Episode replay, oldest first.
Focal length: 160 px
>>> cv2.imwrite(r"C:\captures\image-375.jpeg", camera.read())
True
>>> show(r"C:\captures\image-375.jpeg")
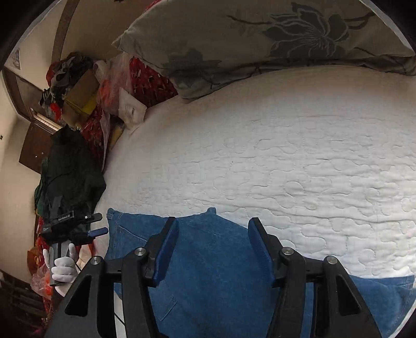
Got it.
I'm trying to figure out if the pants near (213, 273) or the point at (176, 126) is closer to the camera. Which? pants near (213, 273)
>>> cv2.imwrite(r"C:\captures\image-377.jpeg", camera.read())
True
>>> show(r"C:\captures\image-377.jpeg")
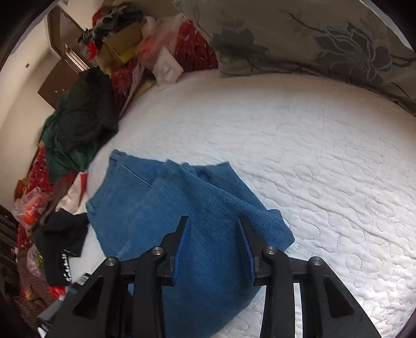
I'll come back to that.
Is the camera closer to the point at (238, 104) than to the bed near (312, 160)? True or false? false
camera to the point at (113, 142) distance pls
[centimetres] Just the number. 50.9
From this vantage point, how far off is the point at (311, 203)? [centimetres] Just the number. 14.8
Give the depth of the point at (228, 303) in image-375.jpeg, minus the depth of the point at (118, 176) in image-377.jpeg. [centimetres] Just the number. -16.8
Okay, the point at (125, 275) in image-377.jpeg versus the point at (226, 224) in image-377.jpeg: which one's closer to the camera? point at (125, 275) in image-377.jpeg
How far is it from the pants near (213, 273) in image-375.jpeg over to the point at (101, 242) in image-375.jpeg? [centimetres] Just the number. 48.0
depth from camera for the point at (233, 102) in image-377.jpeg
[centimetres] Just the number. 28.4
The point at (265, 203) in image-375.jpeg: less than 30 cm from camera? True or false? true
